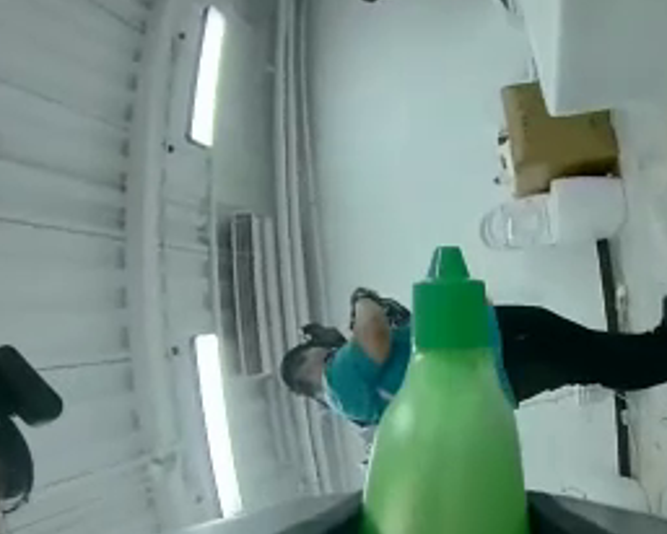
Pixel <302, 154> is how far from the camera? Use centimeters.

382.7 cm

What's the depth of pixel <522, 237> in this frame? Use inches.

101.7 in

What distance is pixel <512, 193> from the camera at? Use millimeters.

2662 mm

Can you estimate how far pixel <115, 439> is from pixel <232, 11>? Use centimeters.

367.3 cm

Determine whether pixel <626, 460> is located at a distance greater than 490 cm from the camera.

no

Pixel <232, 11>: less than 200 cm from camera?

no

